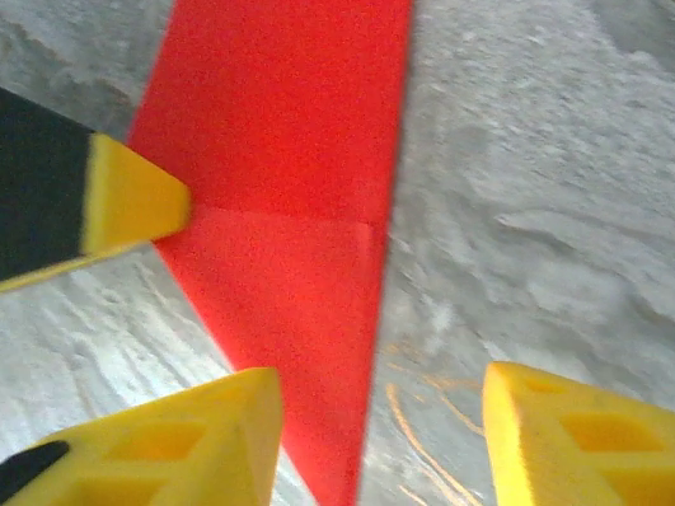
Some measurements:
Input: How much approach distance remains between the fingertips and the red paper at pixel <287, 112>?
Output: About 9.7 cm
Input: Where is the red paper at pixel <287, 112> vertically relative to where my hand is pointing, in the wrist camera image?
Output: 2.7 cm up
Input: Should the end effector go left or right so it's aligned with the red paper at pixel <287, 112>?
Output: Left
